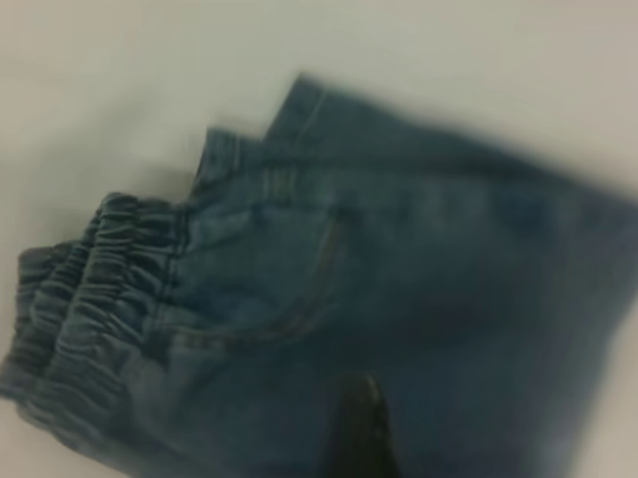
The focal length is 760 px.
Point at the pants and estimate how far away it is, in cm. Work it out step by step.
Position in the image: (385, 302)
Endpoints: (86, 231), (582, 422)
Span in the image = √((582 - 86)² + (422 - 231)²) = 532 px
Actual span ≈ 27.6 cm
Depth = focal length · actual span / span in the image = 760 · 27.6 / 532 = 39.4 cm
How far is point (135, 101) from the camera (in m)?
0.42
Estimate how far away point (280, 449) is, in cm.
39.7
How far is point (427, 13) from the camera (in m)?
0.41
